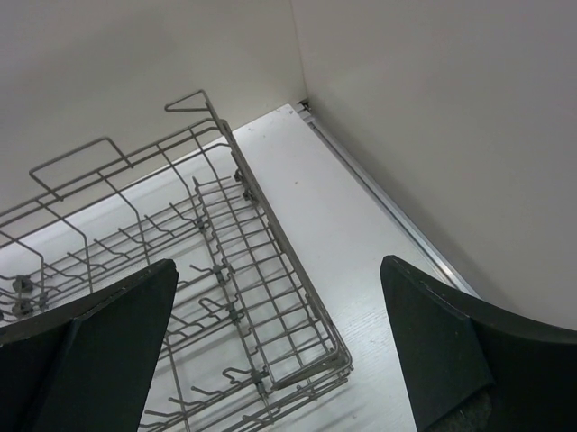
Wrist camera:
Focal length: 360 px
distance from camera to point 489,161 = 0.404 m
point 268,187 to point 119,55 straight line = 0.343 m
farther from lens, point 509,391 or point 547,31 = Point 547,31
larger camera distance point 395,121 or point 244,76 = Point 244,76
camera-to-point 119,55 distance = 0.597 m
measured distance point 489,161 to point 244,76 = 0.514 m
